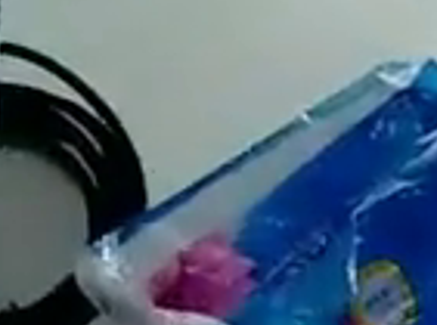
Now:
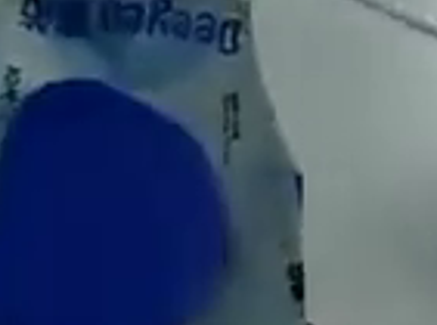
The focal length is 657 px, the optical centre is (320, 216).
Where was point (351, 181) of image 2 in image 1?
out of view
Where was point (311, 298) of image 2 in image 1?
[43, 43]
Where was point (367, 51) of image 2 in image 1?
out of view
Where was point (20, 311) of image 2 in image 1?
out of view
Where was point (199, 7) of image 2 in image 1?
out of view
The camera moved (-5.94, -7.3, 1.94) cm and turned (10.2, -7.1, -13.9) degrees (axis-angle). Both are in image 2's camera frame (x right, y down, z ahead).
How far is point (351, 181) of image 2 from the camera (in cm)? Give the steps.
In image 1: out of view, so can't triangulate
Depth ≈ 27.9 cm
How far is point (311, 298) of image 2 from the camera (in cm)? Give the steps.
In image 1: (43, 43)
Lens distortion: too large to triangulate
Depth ≈ 23.2 cm
